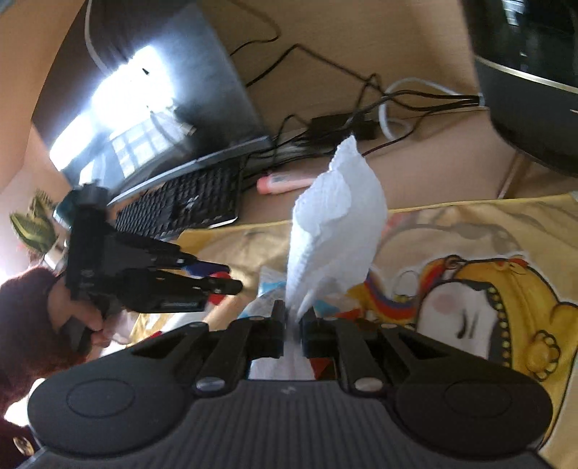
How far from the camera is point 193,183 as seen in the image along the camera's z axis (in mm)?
474

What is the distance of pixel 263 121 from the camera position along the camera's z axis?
0.32 meters

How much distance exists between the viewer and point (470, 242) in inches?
8.44

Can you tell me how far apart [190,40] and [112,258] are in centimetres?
27.6

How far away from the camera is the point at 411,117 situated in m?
0.38

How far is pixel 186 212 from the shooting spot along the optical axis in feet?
1.49

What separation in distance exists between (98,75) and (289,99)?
0.36m

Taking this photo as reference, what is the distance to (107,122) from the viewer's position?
1.294 feet

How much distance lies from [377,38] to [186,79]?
0.29 meters

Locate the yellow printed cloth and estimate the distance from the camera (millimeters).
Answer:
(469, 231), 222 millimeters

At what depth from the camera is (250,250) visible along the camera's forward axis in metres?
0.36

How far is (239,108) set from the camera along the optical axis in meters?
0.31

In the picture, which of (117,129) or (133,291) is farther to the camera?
(117,129)

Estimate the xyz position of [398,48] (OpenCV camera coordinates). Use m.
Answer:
(0.169, -0.297, 0.306)

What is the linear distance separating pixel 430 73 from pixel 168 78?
396 mm

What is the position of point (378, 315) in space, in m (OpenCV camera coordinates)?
(0.079, 0.064, 0.219)

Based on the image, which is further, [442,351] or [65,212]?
[65,212]
